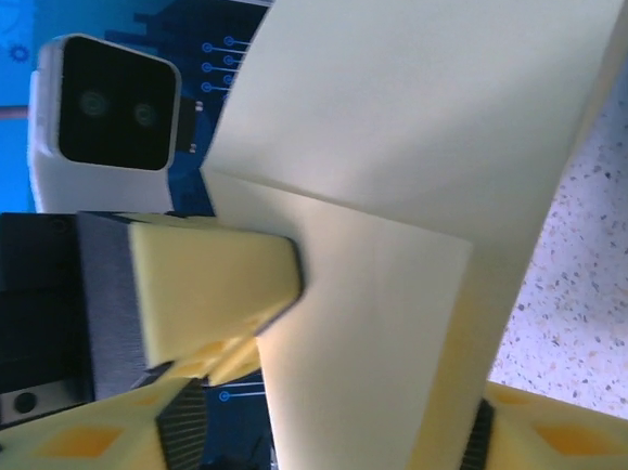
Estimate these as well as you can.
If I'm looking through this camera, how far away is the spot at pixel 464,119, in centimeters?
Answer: 8.3 centimeters.
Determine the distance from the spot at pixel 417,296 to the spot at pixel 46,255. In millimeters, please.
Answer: 114 millimeters.
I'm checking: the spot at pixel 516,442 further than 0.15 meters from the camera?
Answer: Nope.
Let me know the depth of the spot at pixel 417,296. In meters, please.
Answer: 0.083 meters.
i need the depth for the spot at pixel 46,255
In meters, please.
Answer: 0.131 meters.
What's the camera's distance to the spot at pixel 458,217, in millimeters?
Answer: 81 millimeters.
